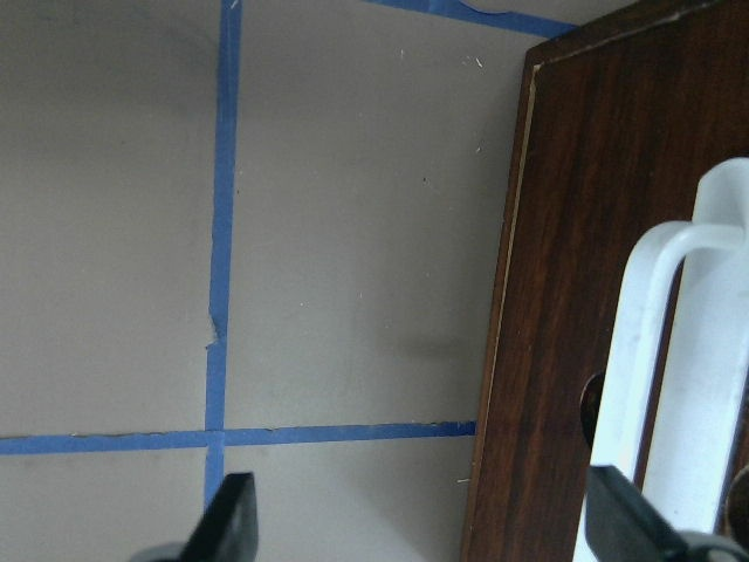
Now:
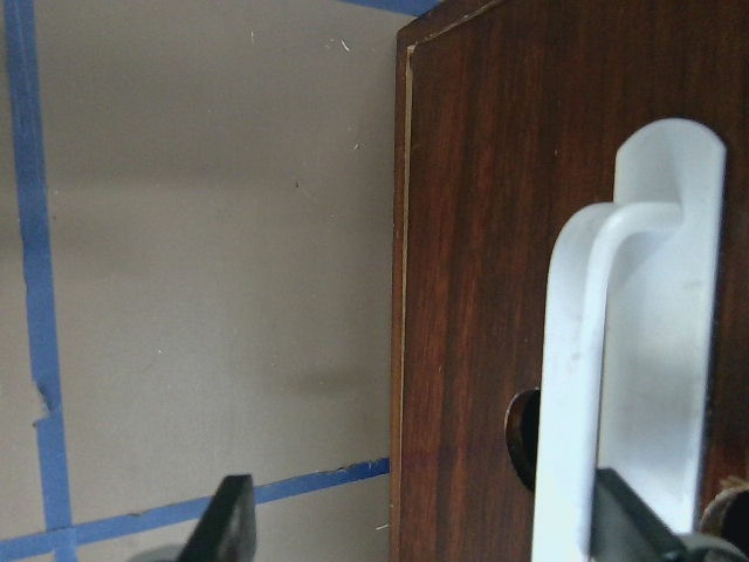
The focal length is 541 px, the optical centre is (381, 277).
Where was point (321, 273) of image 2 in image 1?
[435, 255]
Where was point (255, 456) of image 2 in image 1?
[365, 400]
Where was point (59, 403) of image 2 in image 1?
[225, 334]
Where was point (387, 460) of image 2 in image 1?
[474, 424]
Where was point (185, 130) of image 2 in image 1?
[340, 128]
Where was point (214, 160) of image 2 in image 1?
[360, 154]
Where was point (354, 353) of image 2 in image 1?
[455, 327]
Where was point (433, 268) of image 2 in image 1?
[534, 261]
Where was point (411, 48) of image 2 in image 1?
[537, 67]
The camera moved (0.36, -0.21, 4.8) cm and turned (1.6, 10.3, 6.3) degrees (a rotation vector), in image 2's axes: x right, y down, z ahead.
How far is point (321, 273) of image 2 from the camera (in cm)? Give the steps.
Match in image 1: (435, 255)
Lens distortion: small
With the camera's turn undone = (435, 255) rotated by (-1.6, -10.3, -6.3) degrees = (336, 270)
Disparity in x = 336 - 321 = 15 px
Pixels from centre = 336 - 381 = -45 px
Depth = (focal length * move right - pixels from centre * move ahead) / disparity = (541 * 0.36 - (-45) * 4.8) / 15 = (194.76 - (-216)) / 15 = 410.76 / 15 = 27.4 cm
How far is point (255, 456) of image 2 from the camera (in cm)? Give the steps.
Match in image 1: (365, 400)
Lens distortion: small
With the camera's turn undone = (365, 400) rotated by (-1.6, -10.3, -6.3) degrees = (281, 425)
Disparity in y = 425 - 456 = -31 px
Pixels from centre = 425 - 277 = 148 px
Depth = (focal length * move down - pixels from centre * move ahead) / disparity = (541 * (-0.21) - 148 * 4.8) / (-31) = (-113.61 - 710.4) / (-31) = -824.01 / (-31) = 26.6 cm
